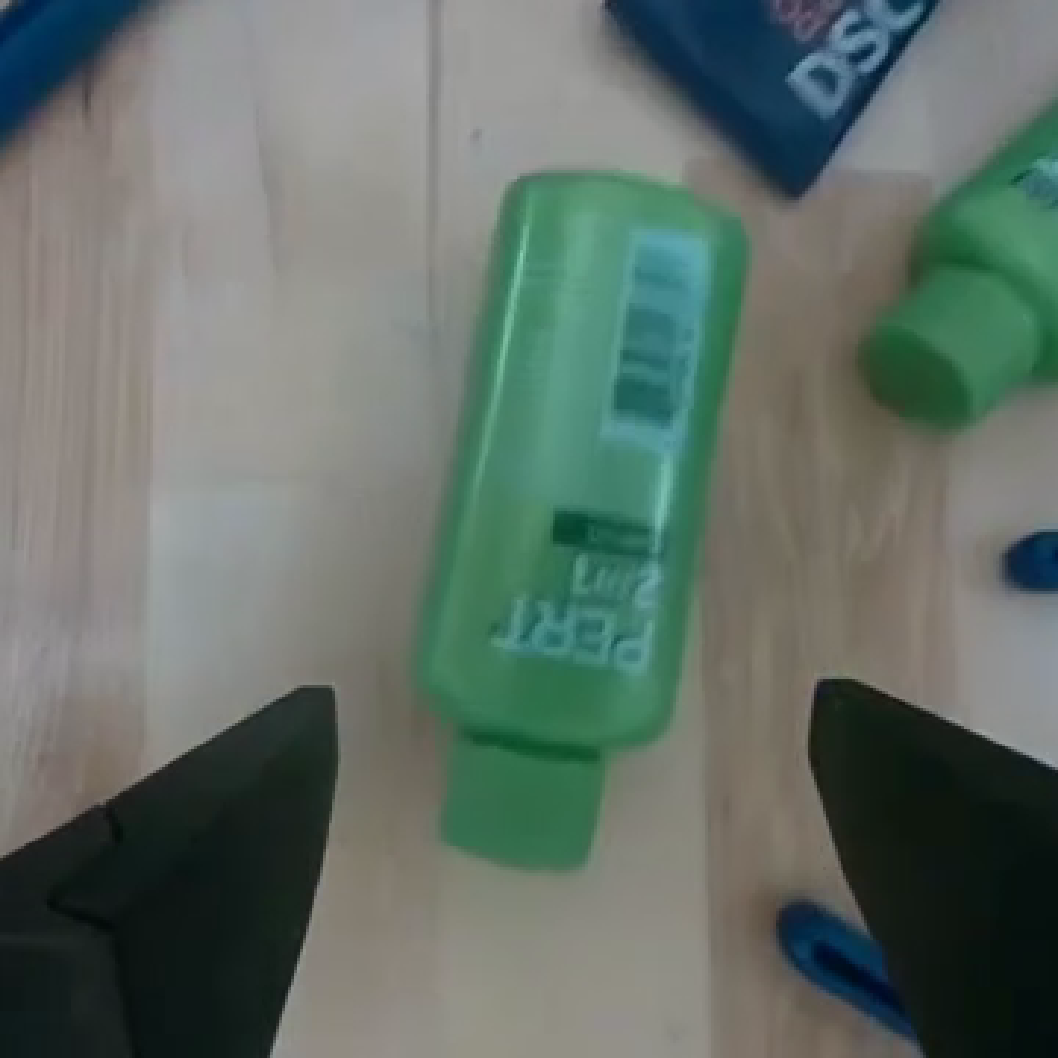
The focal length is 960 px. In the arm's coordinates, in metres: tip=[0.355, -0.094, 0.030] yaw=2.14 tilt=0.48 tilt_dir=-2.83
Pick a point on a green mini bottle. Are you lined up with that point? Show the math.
Green mini bottle: at (574, 506)
Spot straight below the gripper: (558, 696)
Offset right in the picture ~ 0.002 m
Offset up in the picture ~ 0.026 m
Picture right, in the arm's axes = (cos(yaw), sin(yaw)) = (cos(2.14), sin(2.14)) = (-0.539, 0.842)
Picture up, in the arm's axes = (-sin(yaw), cos(yaw)) = (-0.842, -0.539)
Move = offset right * picture right + offset up * picture up = 0.002 * (-0.539, 0.842) + 0.026 * (-0.842, -0.539) = (-0.023, -0.012) m
Target = tip + move = (0.355, -0.094) + (-0.023, -0.012) = (0.332, -0.106) m
Distance to move = sqrt((-0.023)**2 + (-0.012)**2) = 0.026 m
Lined up (within 0.02 m)? 0.026 >= 0.02, so no
